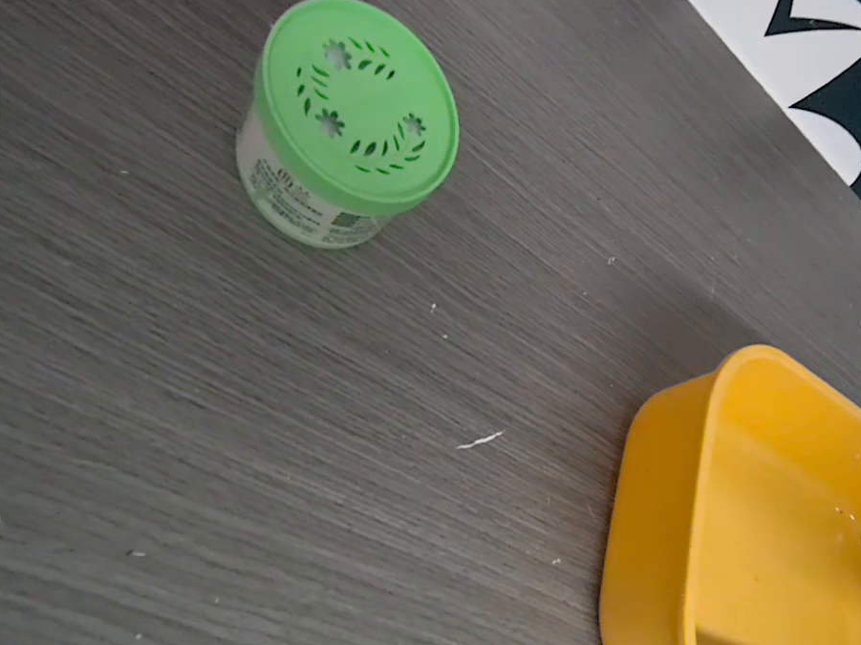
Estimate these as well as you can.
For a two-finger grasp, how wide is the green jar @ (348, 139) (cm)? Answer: 6.8
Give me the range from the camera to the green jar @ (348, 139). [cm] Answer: 20.9
